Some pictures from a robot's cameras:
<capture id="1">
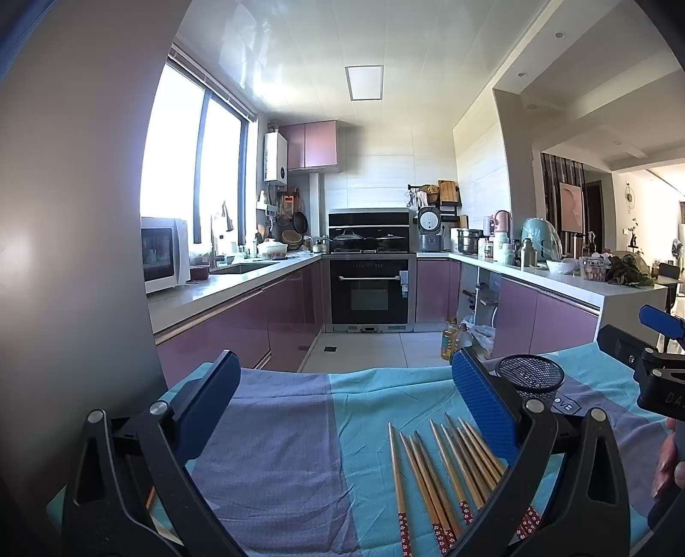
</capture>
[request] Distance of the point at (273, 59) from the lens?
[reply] Looks like 52.8 inches.
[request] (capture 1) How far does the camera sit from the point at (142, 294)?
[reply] The camera is 14.3 inches from the point at (142, 294).
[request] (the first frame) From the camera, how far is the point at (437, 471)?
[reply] Roughly 8.2 inches from the viewpoint.
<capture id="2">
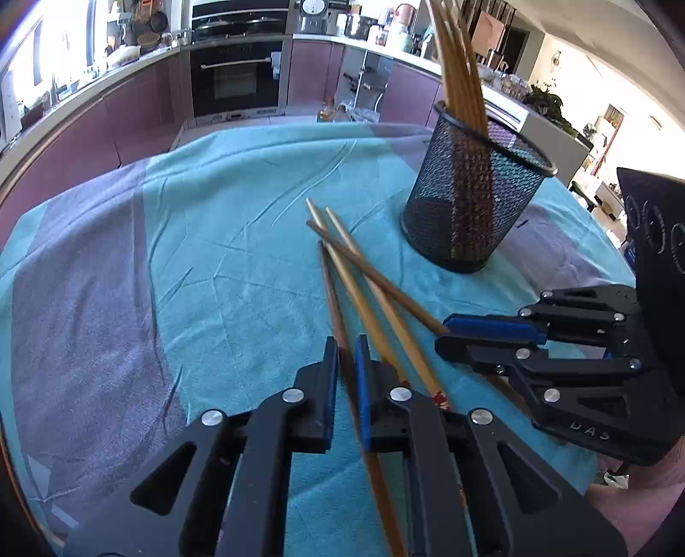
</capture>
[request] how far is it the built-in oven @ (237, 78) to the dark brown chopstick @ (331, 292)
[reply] Straight line: 89.5 inches.
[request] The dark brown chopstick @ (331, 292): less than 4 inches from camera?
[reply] No
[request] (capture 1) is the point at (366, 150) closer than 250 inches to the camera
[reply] Yes
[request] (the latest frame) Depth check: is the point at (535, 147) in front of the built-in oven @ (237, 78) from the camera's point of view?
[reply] Yes
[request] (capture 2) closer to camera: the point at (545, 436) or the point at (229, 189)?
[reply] It looks like the point at (545, 436) is nearer.
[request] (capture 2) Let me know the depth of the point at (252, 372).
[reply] Looks like 4.5 inches.
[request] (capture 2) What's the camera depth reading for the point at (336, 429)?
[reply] Depth: 4.1 inches.
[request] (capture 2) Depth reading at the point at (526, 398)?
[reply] Its depth is about 3.1 inches.
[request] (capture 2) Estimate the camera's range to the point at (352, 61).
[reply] Its depth is about 54.6 inches.
